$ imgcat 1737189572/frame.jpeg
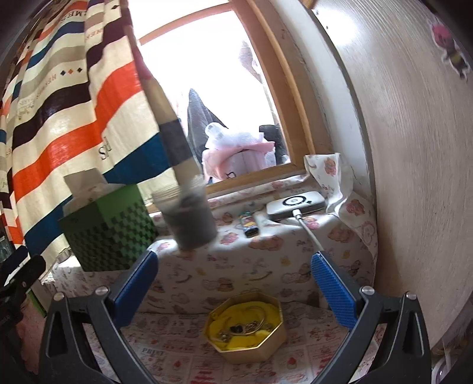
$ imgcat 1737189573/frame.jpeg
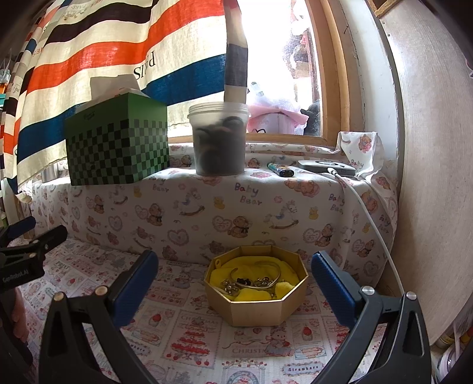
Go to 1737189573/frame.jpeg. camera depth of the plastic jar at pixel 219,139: 242 mm.
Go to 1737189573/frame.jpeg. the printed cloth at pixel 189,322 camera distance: 170 mm.
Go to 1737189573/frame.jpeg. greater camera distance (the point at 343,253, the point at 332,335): The point at 343,253.
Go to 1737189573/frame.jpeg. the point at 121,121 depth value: 199 mm.
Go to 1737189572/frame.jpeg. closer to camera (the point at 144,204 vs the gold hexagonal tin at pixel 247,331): The gold hexagonal tin at pixel 247,331.
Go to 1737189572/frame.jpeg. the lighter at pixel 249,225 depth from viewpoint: 285 mm.
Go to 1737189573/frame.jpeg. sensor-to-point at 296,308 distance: 178 mm.
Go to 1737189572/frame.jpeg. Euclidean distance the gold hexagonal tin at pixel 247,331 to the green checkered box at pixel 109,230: 267 mm.
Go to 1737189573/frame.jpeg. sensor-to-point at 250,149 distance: 331 mm.
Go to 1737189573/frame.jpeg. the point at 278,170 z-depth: 259 mm.
